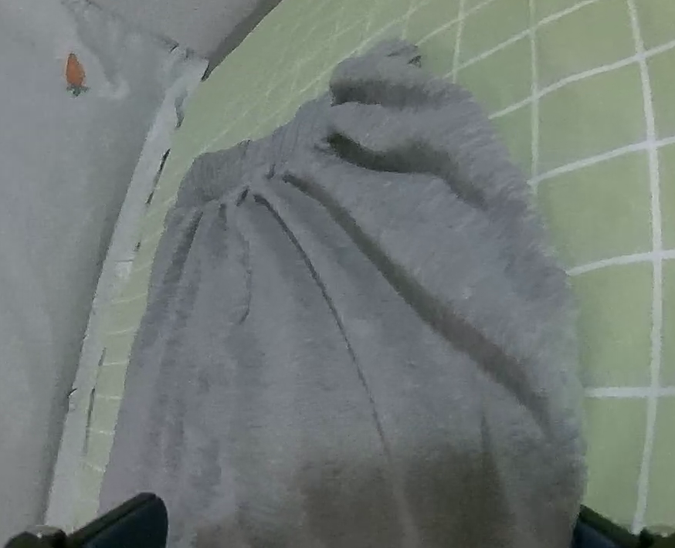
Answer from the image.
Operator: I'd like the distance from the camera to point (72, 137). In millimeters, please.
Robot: Around 657 millimeters
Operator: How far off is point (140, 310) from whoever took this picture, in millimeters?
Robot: Around 546 millimeters
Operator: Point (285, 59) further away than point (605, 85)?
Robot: Yes
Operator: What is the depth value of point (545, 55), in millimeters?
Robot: Around 194 millimeters
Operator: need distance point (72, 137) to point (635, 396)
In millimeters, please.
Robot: Around 699 millimeters
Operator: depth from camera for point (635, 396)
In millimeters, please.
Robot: Around 130 millimeters
